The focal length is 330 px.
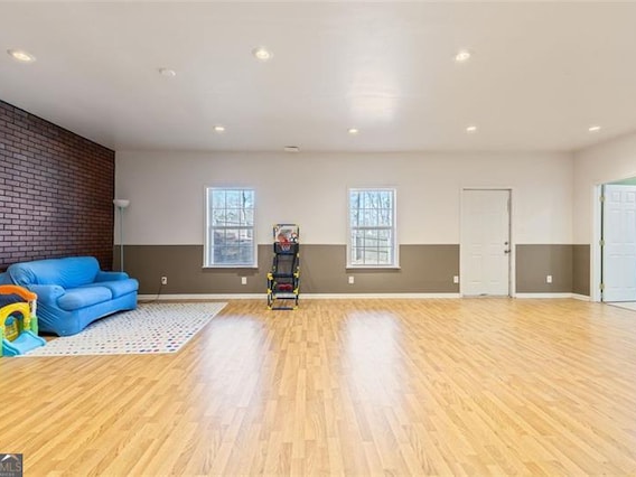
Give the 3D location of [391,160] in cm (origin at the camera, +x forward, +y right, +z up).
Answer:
(609, 136, 145)

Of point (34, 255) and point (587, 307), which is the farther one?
point (587, 307)

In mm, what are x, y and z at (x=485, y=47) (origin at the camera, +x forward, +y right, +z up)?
(2671, 1354, 1546)

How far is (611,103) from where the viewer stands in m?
3.85

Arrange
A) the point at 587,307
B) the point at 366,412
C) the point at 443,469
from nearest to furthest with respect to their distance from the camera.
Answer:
the point at 443,469, the point at 366,412, the point at 587,307

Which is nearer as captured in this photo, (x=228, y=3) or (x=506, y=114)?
(x=228, y=3)

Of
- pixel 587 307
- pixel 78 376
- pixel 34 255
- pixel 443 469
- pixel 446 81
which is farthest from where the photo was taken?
pixel 587 307

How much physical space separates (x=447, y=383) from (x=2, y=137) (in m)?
5.29

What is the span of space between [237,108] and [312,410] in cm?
335

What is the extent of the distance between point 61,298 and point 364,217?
465cm

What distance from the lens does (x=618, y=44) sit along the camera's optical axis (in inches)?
105

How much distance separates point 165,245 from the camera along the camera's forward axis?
592 centimetres

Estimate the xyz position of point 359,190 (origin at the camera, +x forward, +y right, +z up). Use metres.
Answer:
(6.10, 0.78, 0.89)

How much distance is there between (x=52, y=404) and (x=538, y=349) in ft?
13.5

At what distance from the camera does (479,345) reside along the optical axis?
11.2ft

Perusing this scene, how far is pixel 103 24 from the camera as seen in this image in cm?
234

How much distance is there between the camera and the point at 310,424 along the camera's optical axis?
193 cm

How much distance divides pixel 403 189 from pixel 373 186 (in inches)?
22.2

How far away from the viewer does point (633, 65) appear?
3.00 m

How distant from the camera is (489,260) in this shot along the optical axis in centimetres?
618

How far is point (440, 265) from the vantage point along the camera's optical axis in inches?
240

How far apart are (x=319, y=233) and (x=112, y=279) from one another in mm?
3424

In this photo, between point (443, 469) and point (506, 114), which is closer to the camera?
point (443, 469)
